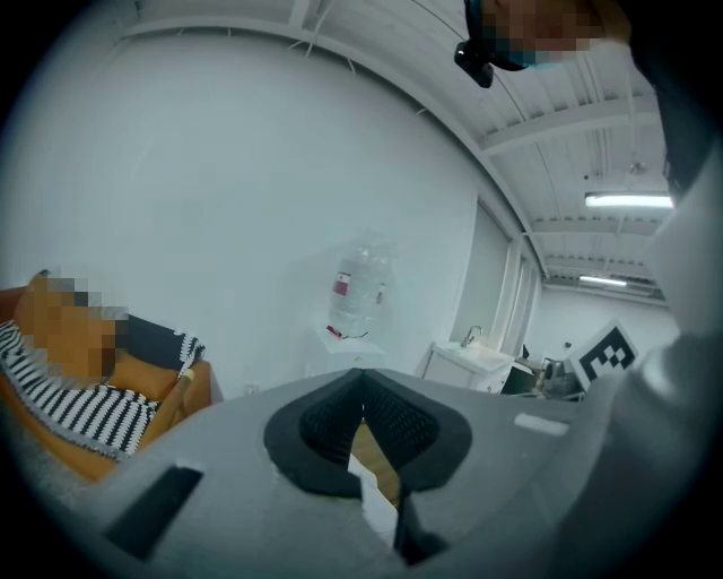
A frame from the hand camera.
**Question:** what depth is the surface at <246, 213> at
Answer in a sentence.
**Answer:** The camera sees the surface at <246, 213> at a depth of 71.8 cm.

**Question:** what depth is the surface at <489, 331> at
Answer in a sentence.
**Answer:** The camera sees the surface at <489, 331> at a depth of 236.8 cm.

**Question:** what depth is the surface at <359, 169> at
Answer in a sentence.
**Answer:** The camera sees the surface at <359, 169> at a depth of 94.5 cm.

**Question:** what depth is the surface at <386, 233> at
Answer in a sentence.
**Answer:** The camera sees the surface at <386, 233> at a depth of 107.9 cm.

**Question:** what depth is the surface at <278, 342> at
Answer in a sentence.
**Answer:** The camera sees the surface at <278, 342> at a depth of 85.8 cm.

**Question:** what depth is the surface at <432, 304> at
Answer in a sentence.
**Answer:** The camera sees the surface at <432, 304> at a depth of 135.4 cm.

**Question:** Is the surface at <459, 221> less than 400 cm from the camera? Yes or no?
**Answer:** yes

